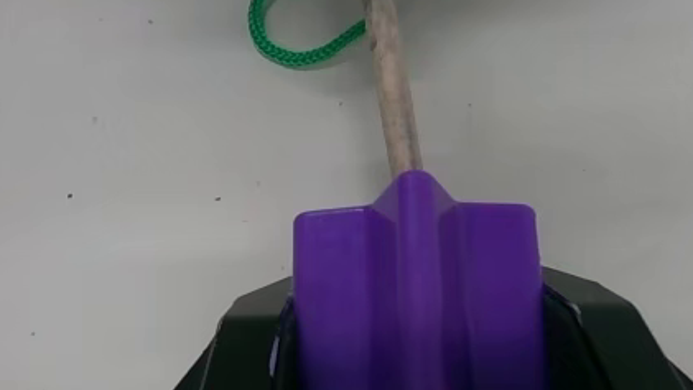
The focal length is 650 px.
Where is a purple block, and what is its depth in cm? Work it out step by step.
Position in the image: (417, 282)
Edges: (297, 312), (540, 295)
Span in the image = √((540 − 297)² + (312 − 295)²) = 244 px
True span ≈ 3.0 cm
Distance from the camera = focal length × true span / span in the image = 650 × 3.0 / 244 = 8.0 cm
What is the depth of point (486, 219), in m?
0.082
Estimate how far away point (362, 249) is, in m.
0.081
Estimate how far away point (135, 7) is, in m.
0.123
